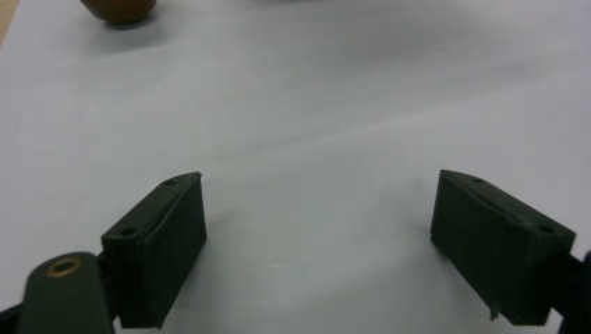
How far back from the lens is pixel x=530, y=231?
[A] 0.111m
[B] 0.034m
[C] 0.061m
[C]
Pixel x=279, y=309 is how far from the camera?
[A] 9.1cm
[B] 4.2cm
[A]
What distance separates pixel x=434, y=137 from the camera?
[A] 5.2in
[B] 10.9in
[A]
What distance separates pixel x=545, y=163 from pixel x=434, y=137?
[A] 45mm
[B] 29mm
[A]
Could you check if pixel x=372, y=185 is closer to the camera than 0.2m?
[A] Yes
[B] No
[A]
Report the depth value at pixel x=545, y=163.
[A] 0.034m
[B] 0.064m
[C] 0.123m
[C]
